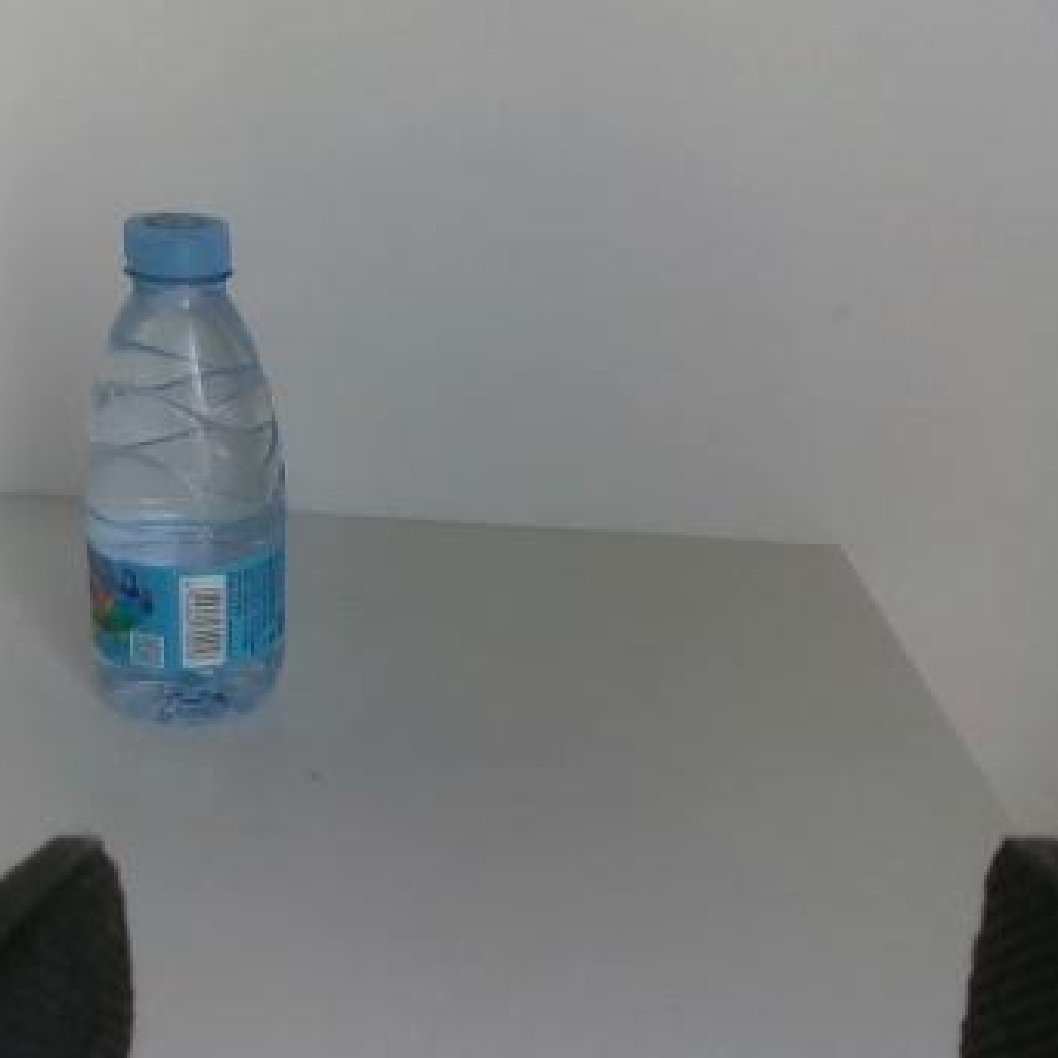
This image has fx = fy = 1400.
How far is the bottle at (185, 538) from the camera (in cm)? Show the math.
Physical size ≈ 17.1 cm
Edge pixels: (185, 215), (185, 722)
Apparent size = 722 - 215 = 507 px
Distance = focal length * physical size / apparent size = 1400 * 17.1 / 507 = 47.2 cm
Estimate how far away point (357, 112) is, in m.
0.593
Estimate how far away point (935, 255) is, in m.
0.621
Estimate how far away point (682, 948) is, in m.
0.404
